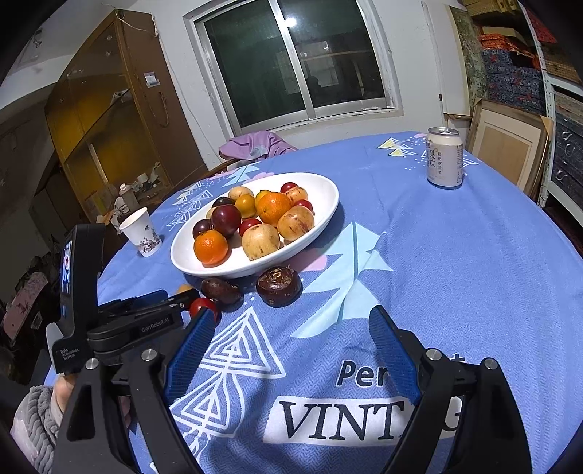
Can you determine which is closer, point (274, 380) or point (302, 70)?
point (274, 380)

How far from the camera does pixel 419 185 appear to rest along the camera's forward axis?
312 mm

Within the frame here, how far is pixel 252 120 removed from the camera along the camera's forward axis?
138.8 centimetres

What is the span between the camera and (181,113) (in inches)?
46.08

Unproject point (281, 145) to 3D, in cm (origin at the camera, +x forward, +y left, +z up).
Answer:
(105.2, 5.9, 52.2)

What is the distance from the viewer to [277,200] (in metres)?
0.283

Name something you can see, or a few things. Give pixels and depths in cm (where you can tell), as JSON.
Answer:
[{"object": "grey sleeve", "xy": [32, 427]}, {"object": "drink can", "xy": [444, 156], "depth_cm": 25.6}]

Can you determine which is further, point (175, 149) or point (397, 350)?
point (175, 149)

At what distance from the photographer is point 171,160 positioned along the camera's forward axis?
1118 mm

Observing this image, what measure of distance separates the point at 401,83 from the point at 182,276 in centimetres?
146.8

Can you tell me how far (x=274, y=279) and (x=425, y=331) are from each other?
142mm

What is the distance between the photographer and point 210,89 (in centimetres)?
113.7

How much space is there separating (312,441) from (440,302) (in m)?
0.148

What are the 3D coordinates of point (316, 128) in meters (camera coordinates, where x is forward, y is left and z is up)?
(1.248, -0.147, 0.744)

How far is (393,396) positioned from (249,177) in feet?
1.809

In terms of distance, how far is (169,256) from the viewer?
35.9 cm

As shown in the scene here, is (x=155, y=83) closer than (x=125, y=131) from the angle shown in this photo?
Yes

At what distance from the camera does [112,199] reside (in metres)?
1.466
